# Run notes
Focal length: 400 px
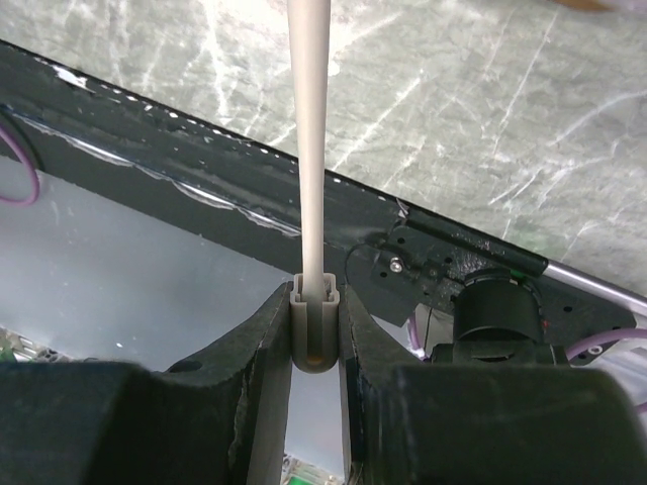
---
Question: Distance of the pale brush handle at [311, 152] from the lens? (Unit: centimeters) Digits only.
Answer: 11.0

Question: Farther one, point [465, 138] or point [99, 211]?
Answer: point [99, 211]

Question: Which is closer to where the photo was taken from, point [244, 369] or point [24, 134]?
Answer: point [244, 369]

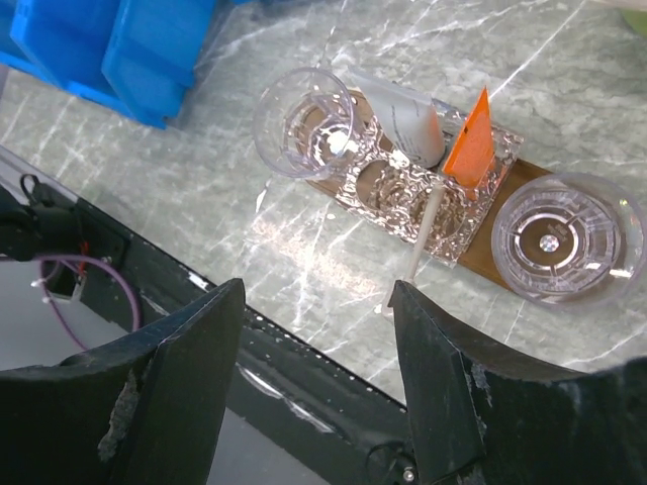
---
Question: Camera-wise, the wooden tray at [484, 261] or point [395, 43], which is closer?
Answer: wooden tray at [484, 261]

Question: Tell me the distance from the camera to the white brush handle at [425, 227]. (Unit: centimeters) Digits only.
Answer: 27.2

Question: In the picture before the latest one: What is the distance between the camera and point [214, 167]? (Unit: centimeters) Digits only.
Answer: 33.5

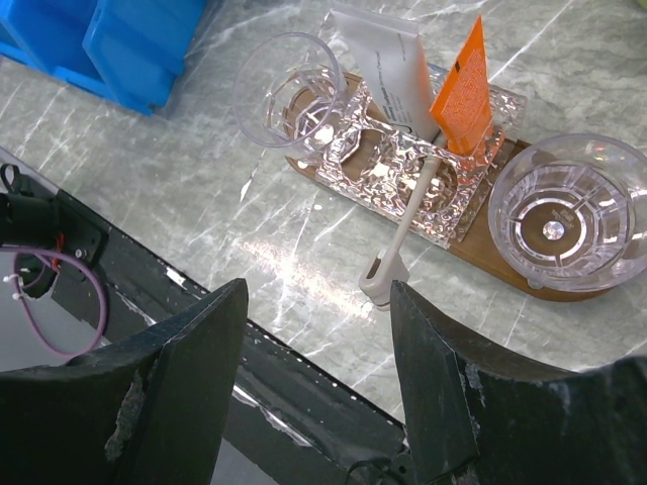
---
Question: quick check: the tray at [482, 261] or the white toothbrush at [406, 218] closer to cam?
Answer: white toothbrush

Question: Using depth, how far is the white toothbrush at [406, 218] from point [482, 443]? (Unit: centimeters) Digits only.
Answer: 18.1

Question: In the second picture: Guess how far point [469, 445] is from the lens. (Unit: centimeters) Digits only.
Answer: 6.6

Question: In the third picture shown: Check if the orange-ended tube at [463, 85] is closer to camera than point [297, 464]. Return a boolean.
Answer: true

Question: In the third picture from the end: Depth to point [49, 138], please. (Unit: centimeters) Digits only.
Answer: 36.7

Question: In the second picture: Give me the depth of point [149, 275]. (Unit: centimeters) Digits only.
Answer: 50.4

